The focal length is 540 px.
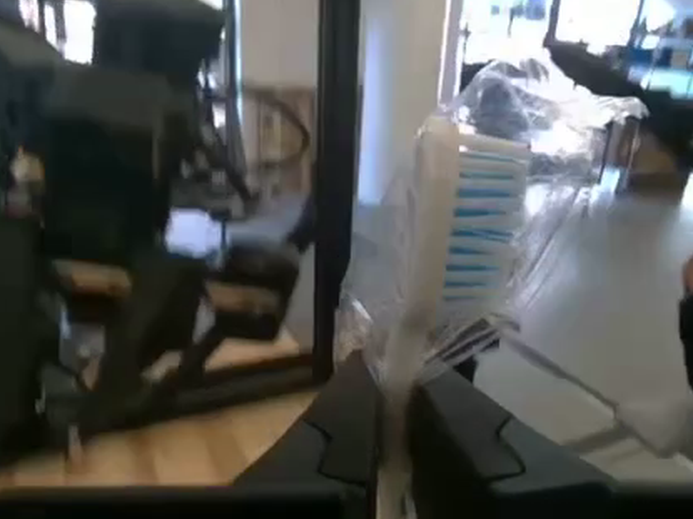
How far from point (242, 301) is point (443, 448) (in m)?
0.199

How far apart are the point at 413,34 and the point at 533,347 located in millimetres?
2750

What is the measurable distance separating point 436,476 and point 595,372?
8.627 feet

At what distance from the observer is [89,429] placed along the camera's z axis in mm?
590

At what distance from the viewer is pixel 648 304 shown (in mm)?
3162

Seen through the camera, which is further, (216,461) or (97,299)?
(216,461)

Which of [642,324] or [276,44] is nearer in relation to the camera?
[642,324]

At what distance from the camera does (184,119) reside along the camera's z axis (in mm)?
234

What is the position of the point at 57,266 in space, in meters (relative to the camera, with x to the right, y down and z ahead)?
(-0.131, 0.003, 0.243)

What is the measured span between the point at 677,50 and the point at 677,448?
5.186 m

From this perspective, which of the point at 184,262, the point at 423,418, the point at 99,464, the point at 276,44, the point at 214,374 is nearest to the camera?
the point at 423,418

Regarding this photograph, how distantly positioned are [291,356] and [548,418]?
1673 mm

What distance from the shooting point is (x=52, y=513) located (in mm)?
34

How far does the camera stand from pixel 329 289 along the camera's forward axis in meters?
0.666

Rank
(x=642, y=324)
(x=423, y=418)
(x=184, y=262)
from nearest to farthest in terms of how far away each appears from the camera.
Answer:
(x=423, y=418) < (x=184, y=262) < (x=642, y=324)

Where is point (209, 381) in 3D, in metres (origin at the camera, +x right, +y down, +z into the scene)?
(-0.172, 0.154, 0.675)

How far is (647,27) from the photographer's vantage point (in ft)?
16.402

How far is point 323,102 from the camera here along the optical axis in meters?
0.589

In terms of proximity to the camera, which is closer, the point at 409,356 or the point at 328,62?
the point at 409,356

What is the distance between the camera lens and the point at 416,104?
438.2 centimetres

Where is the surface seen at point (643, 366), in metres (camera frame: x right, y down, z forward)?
(1.378, 0.497, 2.490)

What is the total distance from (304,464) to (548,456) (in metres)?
0.029

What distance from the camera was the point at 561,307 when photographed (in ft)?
10.086
